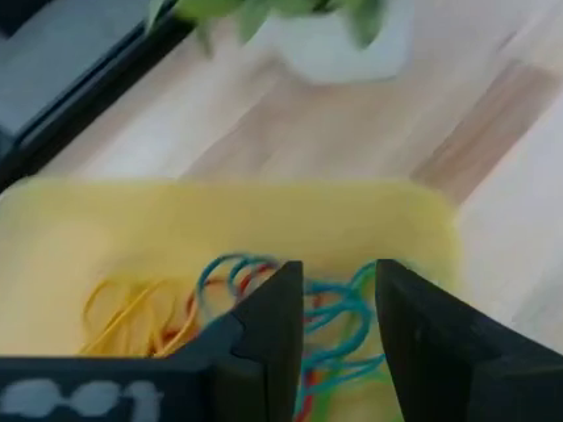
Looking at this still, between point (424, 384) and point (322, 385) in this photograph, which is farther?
point (322, 385)

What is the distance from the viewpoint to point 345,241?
7.37 inches

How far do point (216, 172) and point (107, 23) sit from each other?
7.159ft

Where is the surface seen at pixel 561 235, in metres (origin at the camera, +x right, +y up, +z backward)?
(0.112, -0.010, -0.165)

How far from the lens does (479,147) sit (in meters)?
0.193

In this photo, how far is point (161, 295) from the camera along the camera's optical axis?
0.212 metres

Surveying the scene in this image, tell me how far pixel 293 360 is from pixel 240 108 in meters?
0.197

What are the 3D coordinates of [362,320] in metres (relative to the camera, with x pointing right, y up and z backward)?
(0.033, -0.044, -0.172)

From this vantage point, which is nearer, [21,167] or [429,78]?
[429,78]

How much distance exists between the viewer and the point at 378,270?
0.335 feet

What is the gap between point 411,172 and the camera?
0.200 m

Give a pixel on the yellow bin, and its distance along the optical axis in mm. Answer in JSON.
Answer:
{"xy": [78, 233], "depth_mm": 214}

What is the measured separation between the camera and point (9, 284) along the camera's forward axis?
0.643ft

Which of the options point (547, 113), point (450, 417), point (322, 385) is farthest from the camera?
point (547, 113)

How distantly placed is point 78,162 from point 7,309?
0.115 m

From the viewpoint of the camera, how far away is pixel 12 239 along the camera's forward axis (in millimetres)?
192

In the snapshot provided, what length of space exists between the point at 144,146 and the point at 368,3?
179 mm

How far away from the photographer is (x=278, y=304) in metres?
0.079
